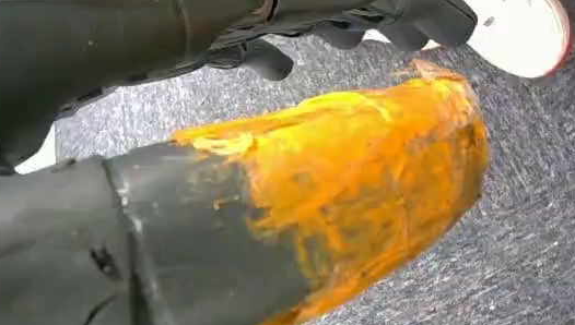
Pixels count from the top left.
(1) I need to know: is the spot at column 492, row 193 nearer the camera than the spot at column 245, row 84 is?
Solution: yes
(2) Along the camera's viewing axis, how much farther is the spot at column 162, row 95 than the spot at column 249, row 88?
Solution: roughly 22.1 cm
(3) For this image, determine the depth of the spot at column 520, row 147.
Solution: roughly 56.7 cm
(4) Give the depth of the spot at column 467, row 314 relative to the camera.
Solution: roughly 57.9 cm
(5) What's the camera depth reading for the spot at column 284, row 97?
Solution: roughly 88.9 cm
